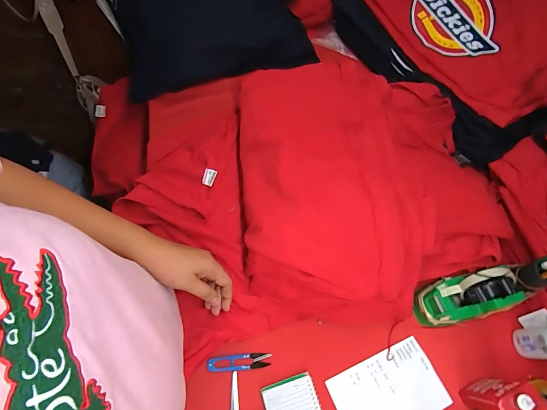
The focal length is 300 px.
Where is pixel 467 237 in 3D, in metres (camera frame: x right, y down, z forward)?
(0.334, 0.056, 0.521)

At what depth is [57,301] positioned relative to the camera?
226mm

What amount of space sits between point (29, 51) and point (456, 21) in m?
1.087

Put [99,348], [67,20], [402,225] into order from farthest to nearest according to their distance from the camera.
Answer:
[67,20]
[402,225]
[99,348]

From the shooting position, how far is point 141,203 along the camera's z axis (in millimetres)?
586

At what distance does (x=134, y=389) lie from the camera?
11.66 inches

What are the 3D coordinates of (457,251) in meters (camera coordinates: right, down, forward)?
(0.314, 0.079, 0.516)

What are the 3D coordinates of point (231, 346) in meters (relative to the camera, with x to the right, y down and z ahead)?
(-0.071, 0.239, 0.511)

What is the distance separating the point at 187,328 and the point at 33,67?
892 mm

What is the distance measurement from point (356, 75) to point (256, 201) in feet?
1.121

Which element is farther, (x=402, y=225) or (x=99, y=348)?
(x=402, y=225)

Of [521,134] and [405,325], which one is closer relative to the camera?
[405,325]

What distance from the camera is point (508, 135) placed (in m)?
0.566

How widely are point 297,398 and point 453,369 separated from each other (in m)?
0.258

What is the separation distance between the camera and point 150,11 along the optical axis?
79.2 centimetres

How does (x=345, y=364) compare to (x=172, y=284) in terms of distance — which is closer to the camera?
(x=172, y=284)

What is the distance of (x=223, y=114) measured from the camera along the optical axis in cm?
71.9

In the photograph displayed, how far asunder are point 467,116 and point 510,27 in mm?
206

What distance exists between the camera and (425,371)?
48.6cm

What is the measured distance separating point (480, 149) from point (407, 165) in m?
0.160

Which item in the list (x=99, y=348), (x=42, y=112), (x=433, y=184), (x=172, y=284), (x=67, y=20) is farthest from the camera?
(x=42, y=112)

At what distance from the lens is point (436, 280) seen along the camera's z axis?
523mm

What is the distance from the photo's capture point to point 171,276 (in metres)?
0.434
